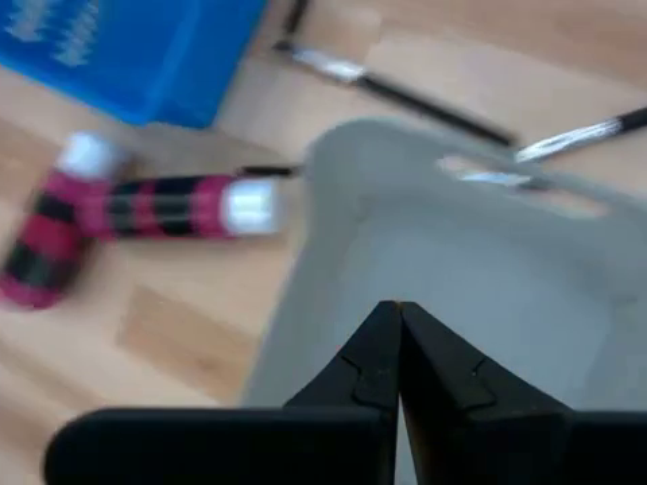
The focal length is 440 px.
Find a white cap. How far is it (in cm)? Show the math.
Location: (92, 160)
Edge pixels: (82, 179), (103, 139)
Apparent size = sqrt((103 - 82)**2 + (179 - 139)**2) = 45 px
Physical size ~ 2.3 cm
Depth = focal length * physical size / apparent size = 440 * 2.3 / 45 = 22.5 cm
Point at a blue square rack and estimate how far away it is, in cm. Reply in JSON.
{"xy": [139, 55], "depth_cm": 25.5}
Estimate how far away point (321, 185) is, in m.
0.170
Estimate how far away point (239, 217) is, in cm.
20.6
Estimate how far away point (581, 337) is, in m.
0.193
